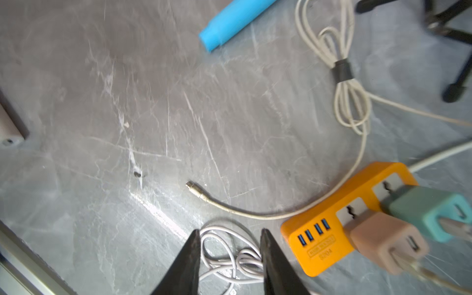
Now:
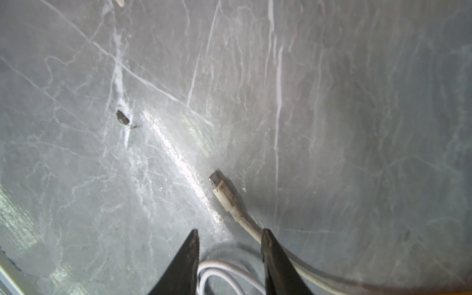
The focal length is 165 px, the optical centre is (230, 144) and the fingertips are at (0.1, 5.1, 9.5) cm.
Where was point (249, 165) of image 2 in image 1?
[203, 171]
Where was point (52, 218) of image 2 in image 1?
[106, 250]
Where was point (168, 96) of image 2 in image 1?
[157, 155]
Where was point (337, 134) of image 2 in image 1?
[236, 141]
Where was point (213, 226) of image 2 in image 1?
[198, 212]
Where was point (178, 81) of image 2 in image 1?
[160, 147]
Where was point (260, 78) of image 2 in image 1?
[195, 132]
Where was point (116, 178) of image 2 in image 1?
[140, 208]
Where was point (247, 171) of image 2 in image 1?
[203, 175]
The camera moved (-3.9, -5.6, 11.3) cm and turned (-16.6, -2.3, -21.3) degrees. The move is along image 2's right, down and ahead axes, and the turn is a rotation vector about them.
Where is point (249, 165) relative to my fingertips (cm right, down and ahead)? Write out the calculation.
In image 1: (203, 171)
Lens distortion: small
With the camera's turn undone = (203, 171) rotated by (16.6, 2.3, 21.3) degrees = (210, 113)
Parallax in y = 113 − 165 = -52 px
Pixels from centre = 113 − 144 = -31 px
Depth = (focal length × move down − pixels from centre × move ahead) / parallax = (165 × (-5.6) − (-31) × 11.3) / (-52) = (-924 − (-350.3)) / (-52) = -573.7 / (-52) = 11.0 cm
Right of the camera = (x − centre x) × depth / focal length = (249 − 230) × 11.0 / 165 = 1.3 cm
Down from the camera = (y − centre y) × depth / focal length = (165 − 144) × 11.0 / 165 = 1.4 cm
Offset = (right, down, depth) − fingertips = (1.3, 1.4, 11.0) − (0.1, 5.1, 9.5) = (1.2, -3.7, 1.5) cm
Between the fingers? no
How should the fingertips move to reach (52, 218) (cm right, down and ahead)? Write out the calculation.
In image 1: (106, 250)
Lens distortion: small
With the camera's turn undone = (106, 250) rotated by (16.6, 2.3, 21.3) degrees = (108, 148)
Parallax in y = 148 − 218 = -70 px
Pixels from centre = 148 − 144 = 4 px
Depth = (focal length × move down − pixels from centre × move ahead) / parallax = (165 × (-5.6) − 4 × 11.3) / (-70) = (-924 − 45.2) / (-70) = -969.2 / (-70) = 13.8 cm
Right of the camera ≈ -14.9 cm
Down from the camera ≈ 5.8 cm
Offset = (right, down, depth) − fingertips = (-14.9, 5.8, 13.8) − (0.1, 5.1, 9.5) = (-15.0, 0.7, 4.3) cm
Between the fingers? no
